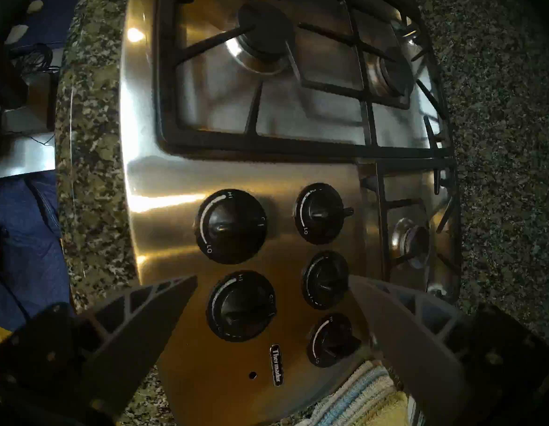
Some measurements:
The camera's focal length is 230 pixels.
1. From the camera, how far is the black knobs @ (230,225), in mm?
It's 195mm away.
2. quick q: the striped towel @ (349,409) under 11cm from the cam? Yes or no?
no
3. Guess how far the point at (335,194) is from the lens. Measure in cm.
I'd estimate 25.7cm.
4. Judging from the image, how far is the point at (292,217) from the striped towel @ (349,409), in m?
About 0.234m apart.
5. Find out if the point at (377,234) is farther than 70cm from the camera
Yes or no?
no
